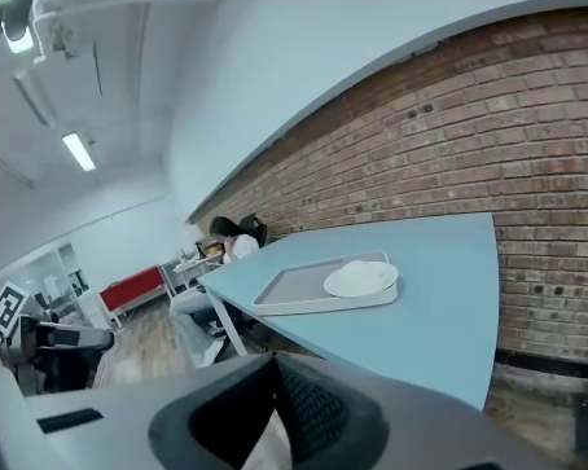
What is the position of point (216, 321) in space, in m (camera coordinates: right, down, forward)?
(-0.626, 0.704, 1.421)

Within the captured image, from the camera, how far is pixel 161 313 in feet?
8.633

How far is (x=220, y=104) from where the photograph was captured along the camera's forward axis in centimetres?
144.1

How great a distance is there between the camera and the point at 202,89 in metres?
1.556

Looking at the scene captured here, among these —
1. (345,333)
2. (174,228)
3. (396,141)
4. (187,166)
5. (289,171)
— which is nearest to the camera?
(345,333)

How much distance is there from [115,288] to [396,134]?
4129mm

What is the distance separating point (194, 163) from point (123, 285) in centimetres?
246.4

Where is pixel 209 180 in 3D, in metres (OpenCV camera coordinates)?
(-0.973, -0.649, 2.129)

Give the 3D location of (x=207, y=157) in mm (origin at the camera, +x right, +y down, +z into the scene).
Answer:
(-913, -859, 1947)

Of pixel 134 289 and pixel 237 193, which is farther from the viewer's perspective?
pixel 134 289

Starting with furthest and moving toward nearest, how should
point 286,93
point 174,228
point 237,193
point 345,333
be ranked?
point 174,228 → point 237,193 → point 286,93 → point 345,333

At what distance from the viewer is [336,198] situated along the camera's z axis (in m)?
1.162

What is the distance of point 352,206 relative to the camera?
1.094m

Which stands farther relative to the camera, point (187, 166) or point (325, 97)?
point (187, 166)

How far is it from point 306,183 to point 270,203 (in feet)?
1.551

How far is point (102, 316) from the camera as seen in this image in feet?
8.066

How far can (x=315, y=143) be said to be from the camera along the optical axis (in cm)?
113.0

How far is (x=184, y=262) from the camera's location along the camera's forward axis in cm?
175.3

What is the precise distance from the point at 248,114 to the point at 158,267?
10.348ft

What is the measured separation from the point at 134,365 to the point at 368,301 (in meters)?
2.419

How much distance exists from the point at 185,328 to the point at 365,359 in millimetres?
1396

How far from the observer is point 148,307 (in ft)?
10.339

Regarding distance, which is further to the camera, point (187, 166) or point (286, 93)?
point (187, 166)
